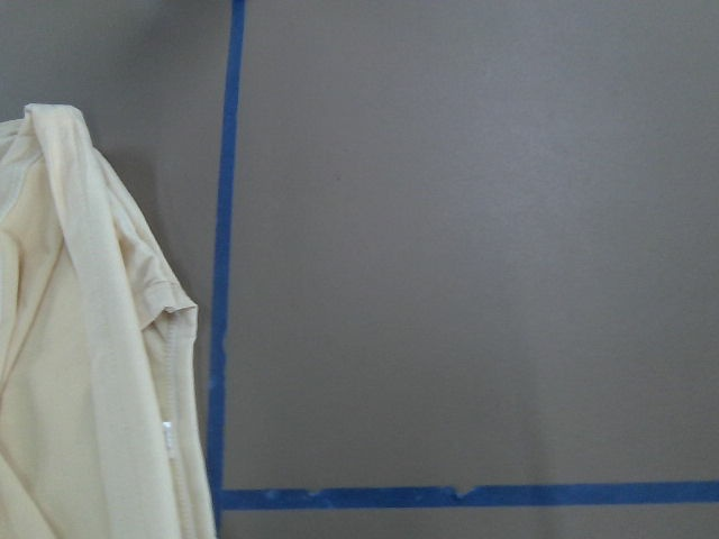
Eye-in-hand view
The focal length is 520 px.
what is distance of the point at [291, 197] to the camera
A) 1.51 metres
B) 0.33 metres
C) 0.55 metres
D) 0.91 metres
B) 0.33 metres
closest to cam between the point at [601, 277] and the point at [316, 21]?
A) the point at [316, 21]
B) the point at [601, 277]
B) the point at [601, 277]
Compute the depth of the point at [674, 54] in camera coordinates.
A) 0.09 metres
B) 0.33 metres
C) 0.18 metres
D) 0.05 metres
B) 0.33 metres
